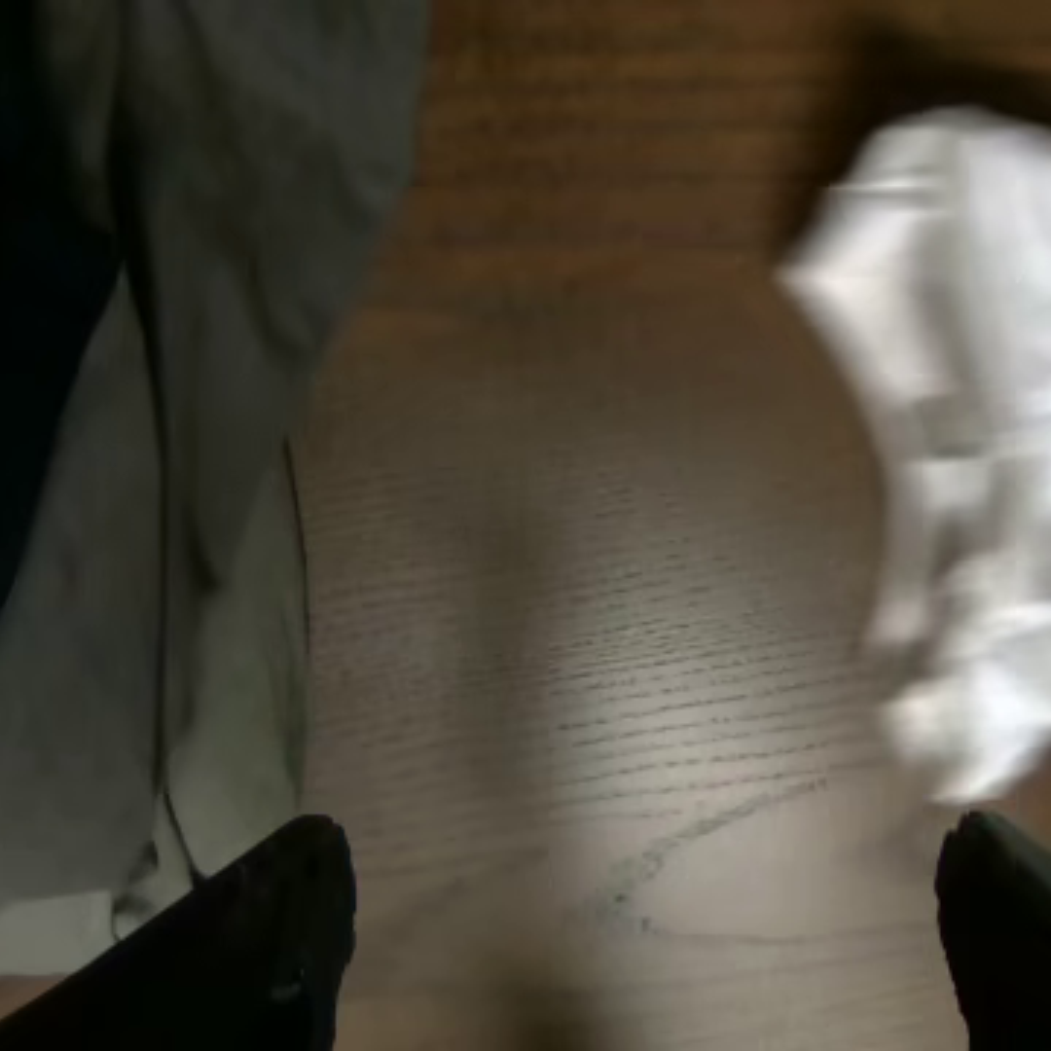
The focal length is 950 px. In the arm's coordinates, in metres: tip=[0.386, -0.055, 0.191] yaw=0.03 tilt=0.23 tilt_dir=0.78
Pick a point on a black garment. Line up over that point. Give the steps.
Black garment: pixel (30, 264)
Where the gripper would land: (535, 443)
Offset right in the image ~ -0.096 m
Offset up in the image ~ 0.054 m
Image right, in the arm's axes = (cos(yaw), sin(yaw)) = (cos(0.03), sin(0.03)) = (1.000, 0.030)
Image up, in the arm's axes = (-sin(yaw), cos(yaw)) = (-0.030, 1.000)
Move = offset right * image right + offset up * image up = -0.096 * (1.000, 0.030) + 0.054 * (-0.030, 1.000) = (-0.098, 0.051) m
New position = tip + move = (0.386, -0.055) + (-0.098, 0.051) = (0.288, -0.004) m
Length of the move = sqrt((-0.098)**2 + 0.051**2) = 0.110 m
Lined up already (within 0.02 m)? 0.110 >= 0.02, so no
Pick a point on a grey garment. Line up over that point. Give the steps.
Grey garment: pixel (237, 103)
Where the gripper would land: (535, 443)
Offset right in the image ~ -0.069 m
Offset up in the image ~ 0.089 m
Image right, in the arm's axes = (cos(yaw), sin(yaw)) = (cos(0.03), sin(0.03)) = (1.000, 0.030)
Image up, in the arm's axes = (-sin(yaw), cos(yaw)) = (-0.030, 1.000)
Move = offset right * image right + offset up * image up = -0.069 * (1.000, 0.030) + 0.089 * (-0.030, 1.000) = (-0.072, 0.087) m
New position = tip + move = (0.386, -0.055) + (-0.072, 0.087) = (0.314, 0.032) m
Length of the move = sqrt((-0.072)**2 + 0.087**2) = 0.113 m
Lined up already (within 0.02 m)? 0.113 >= 0.02, so no
